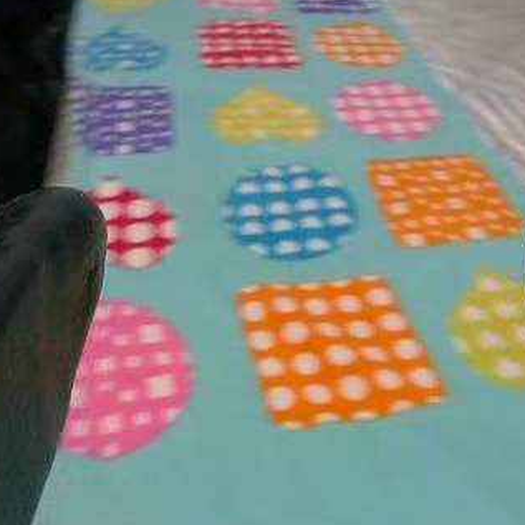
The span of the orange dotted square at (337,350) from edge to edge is 13.6 centimeters.
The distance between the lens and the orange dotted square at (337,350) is 53.0 centimeters.
